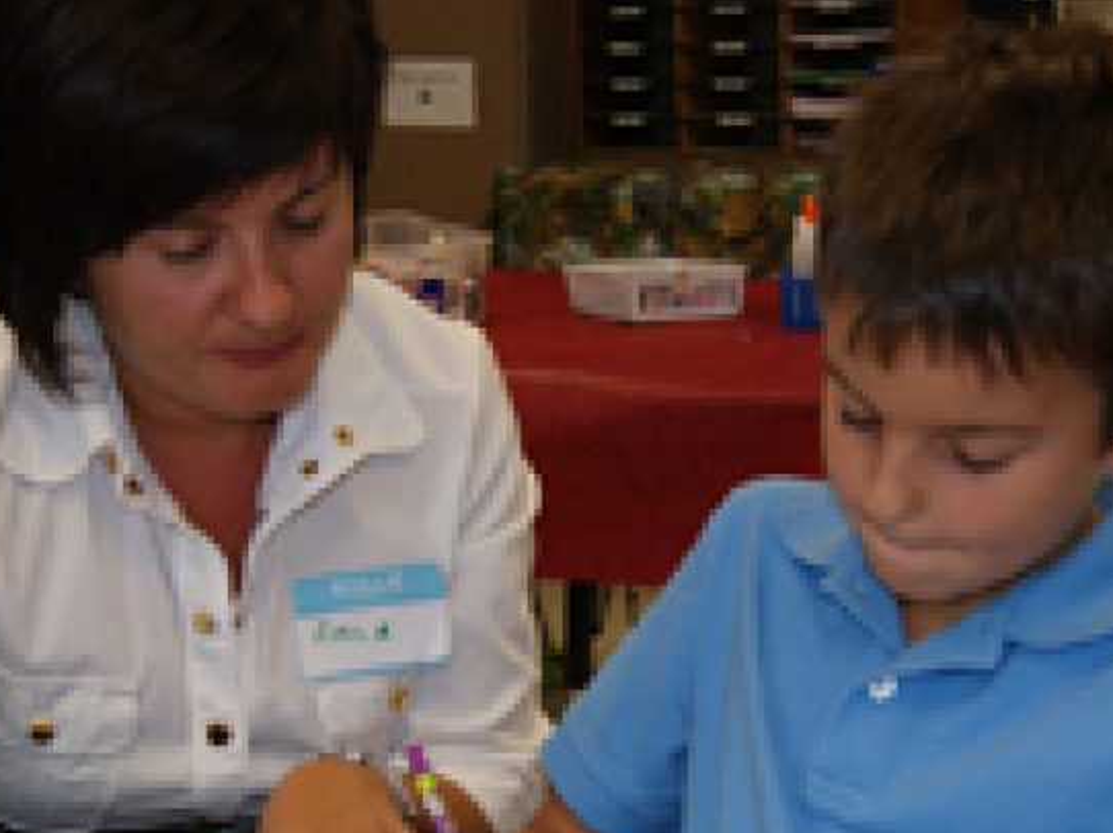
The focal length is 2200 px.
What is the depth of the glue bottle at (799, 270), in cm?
309.8
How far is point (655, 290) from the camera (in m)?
3.272
